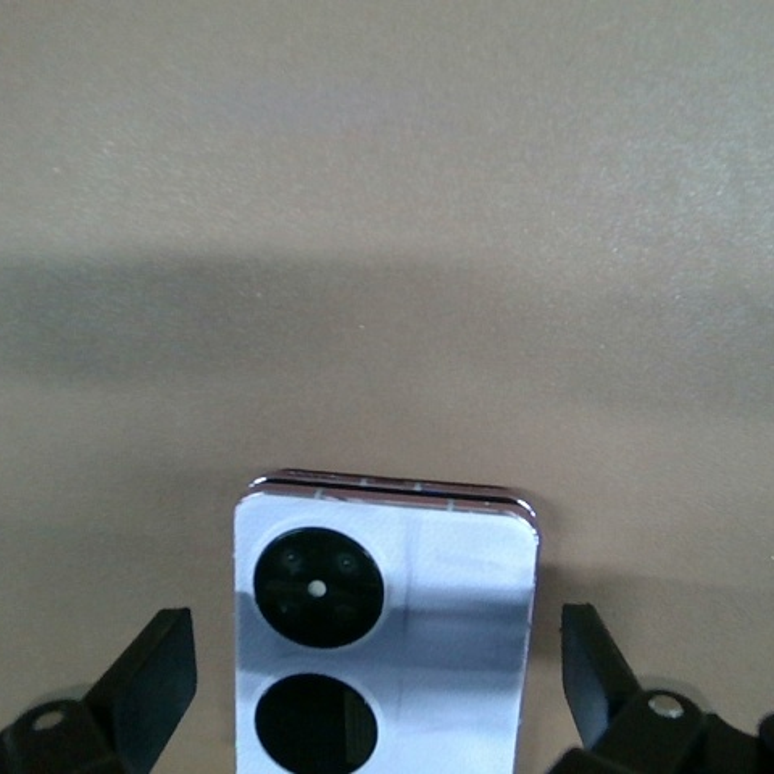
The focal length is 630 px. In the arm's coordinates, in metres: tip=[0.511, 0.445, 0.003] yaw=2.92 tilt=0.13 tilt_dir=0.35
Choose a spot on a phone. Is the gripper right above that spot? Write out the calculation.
Phone: pixel (386, 589)
Going straight down, the gripper lands at: (378, 616)
Offset right in the image ≈ 0.005 m
Offset up in the image ≈ 0.016 m
Image right, in the arm's axes = (cos(yaw), sin(yaw)) = (cos(2.92), sin(2.92)) = (-0.976, 0.220)
Image up, in the arm's axes = (-sin(yaw), cos(yaw)) = (-0.220, -0.976)
Move = offset right * image right + offset up * image up = 0.005 * (-0.976, 0.220) + 0.016 * (-0.220, -0.976) = (-0.008, -0.015) m
New position = tip + move = (0.511, 0.445) + (-0.008, -0.015) = (0.503, 0.430) m
Length of the move = sqrt((-0.008)^2 + (-0.015)^2) = 0.017 m
Lined up (within 0.02 m)? 0.017 < 0.02, so yes
